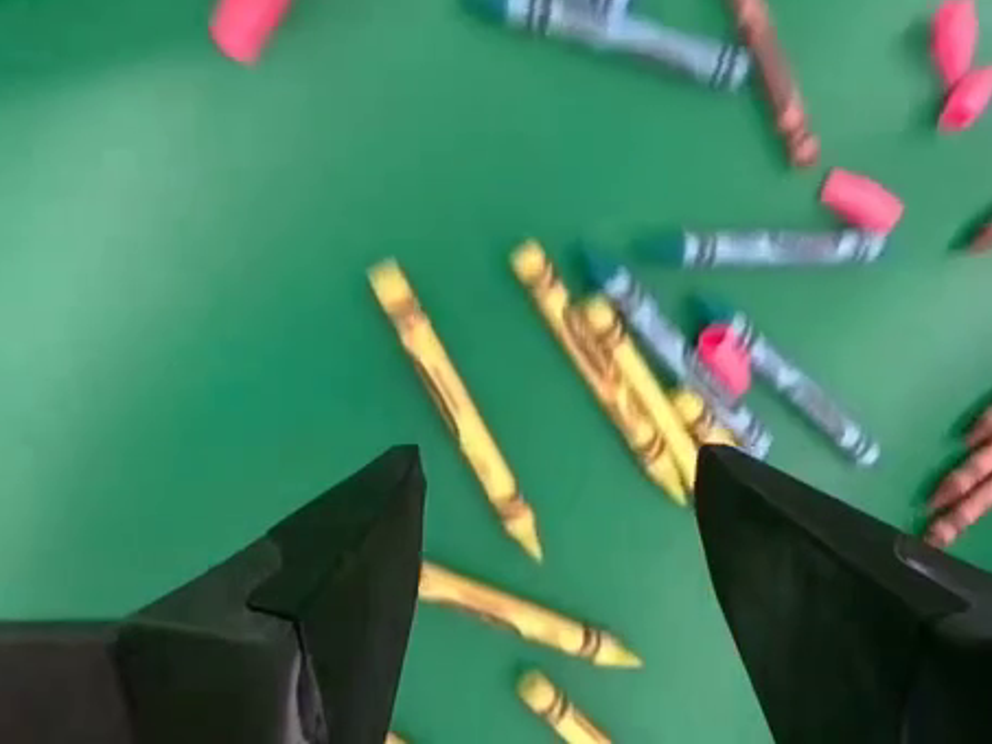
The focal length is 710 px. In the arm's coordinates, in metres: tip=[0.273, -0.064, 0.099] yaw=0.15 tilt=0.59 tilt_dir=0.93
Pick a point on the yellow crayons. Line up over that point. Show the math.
Yellow crayons: at (450, 403)
Going straight down, the gripper lands at: (394, 445)
Gap right in the image ~ 0.014 m
Gap up in the image ~ 0.011 m
Image right, in the arm's axes = (cos(yaw), sin(yaw)) = (cos(0.15), sin(0.15)) = (0.989, 0.149)
Image up, in the arm's axes = (-sin(yaw), cos(yaw)) = (-0.149, 0.989)
Move = gap right * image right + gap up * image up = 0.014 * (0.989, 0.149) + 0.011 * (-0.149, 0.989) = (0.012, 0.013) m
Target = tip + move = (0.273, -0.064) + (0.012, 0.013) = (0.285, -0.051) m
Length of the move = sqrt(0.012**2 + 0.013**2) = 0.018 m
Already lined up (within 0.02 m)? 0.018 < 0.02, so yes
